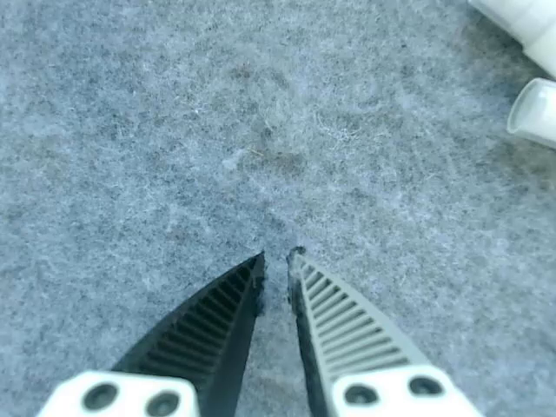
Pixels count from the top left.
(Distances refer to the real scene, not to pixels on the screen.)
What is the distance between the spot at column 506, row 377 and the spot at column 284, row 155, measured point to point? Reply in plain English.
My estimate is 10.1 cm.
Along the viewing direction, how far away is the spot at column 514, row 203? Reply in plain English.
The depth is 12.7 cm.
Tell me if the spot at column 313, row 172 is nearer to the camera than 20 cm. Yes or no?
Yes.
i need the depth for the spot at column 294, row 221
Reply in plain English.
I'd say 13.4 cm.
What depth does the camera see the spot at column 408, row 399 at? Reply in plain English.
7.1 cm from the camera.
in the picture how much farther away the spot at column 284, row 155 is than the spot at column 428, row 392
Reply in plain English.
The spot at column 284, row 155 sits 6.0 cm further back.
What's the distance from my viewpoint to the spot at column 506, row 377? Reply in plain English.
Roughly 12.4 cm from the viewpoint.
